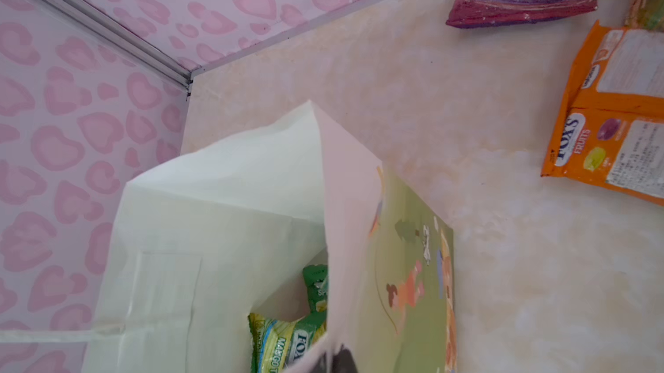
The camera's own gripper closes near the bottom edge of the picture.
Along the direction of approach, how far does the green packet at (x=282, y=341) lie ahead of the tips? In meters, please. 0.08 m.
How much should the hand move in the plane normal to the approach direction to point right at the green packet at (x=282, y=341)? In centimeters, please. 3 cm left, then 9 cm down.
